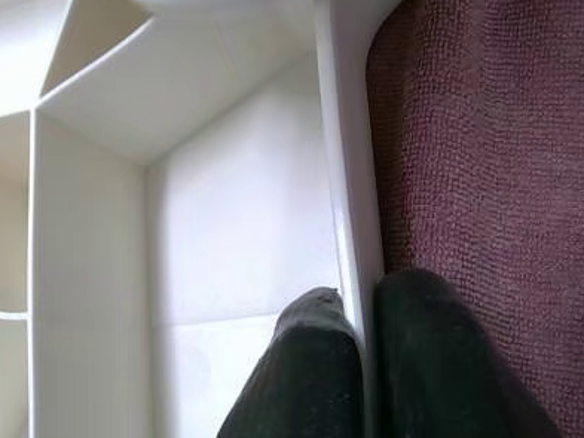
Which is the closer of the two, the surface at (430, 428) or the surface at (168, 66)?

surface at (430, 428)

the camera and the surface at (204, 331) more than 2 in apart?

Yes

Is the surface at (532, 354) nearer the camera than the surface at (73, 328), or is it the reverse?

surface at (532, 354)

